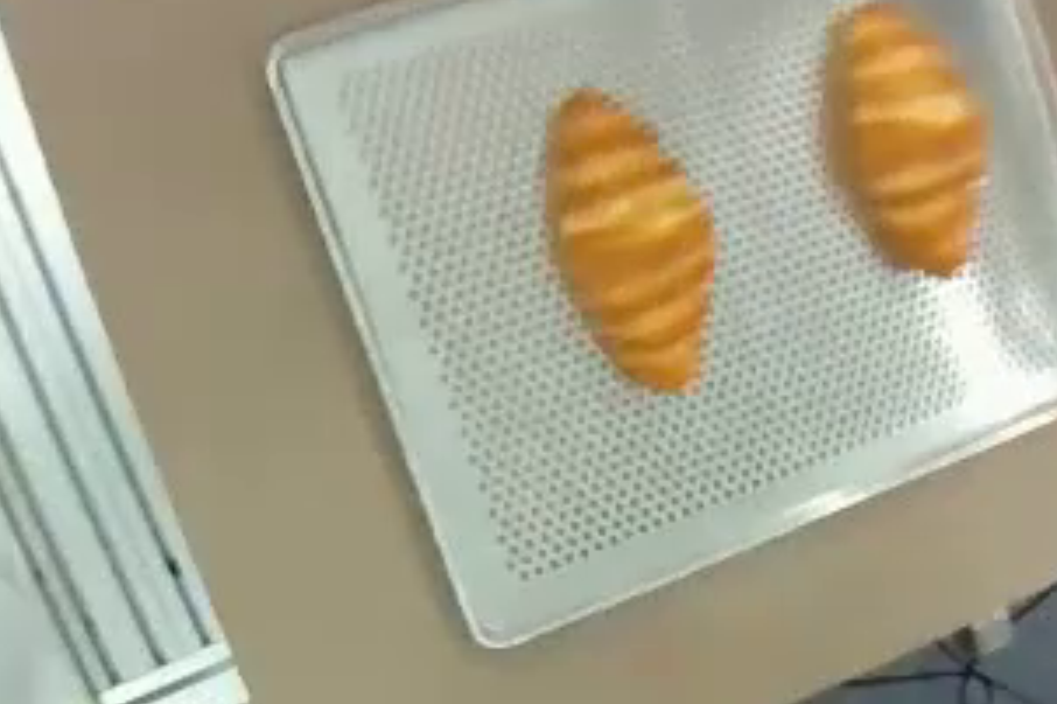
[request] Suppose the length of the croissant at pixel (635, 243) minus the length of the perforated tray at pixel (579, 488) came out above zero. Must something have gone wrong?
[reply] yes
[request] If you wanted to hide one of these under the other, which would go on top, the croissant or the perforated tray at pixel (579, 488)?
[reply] the perforated tray
